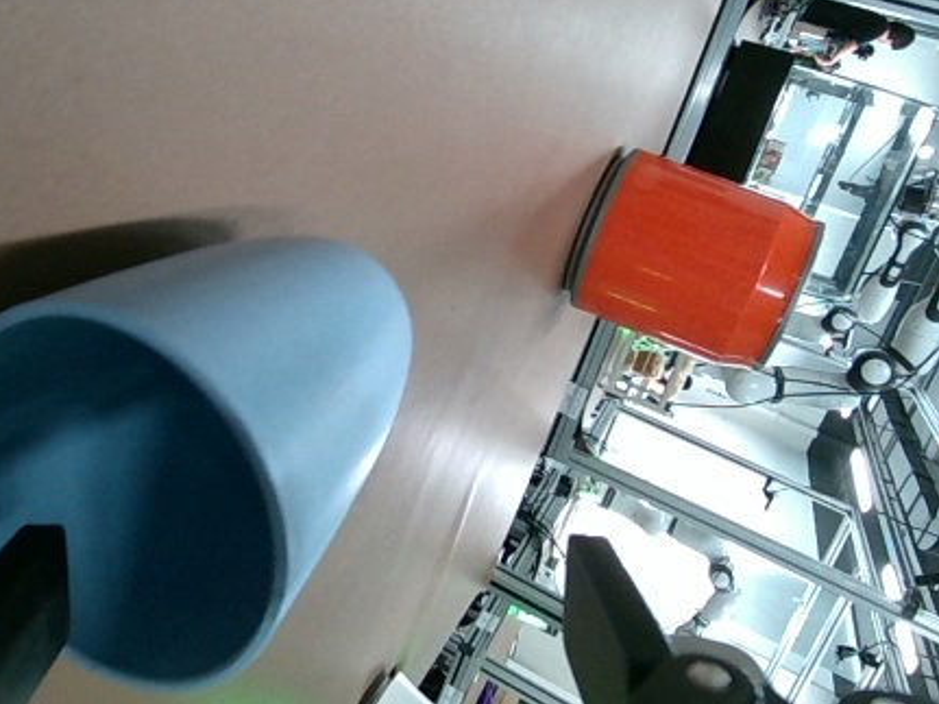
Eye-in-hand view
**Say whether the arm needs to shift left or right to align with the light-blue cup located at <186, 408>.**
left

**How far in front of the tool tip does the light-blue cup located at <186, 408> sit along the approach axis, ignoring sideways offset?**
approx. 4.9 cm

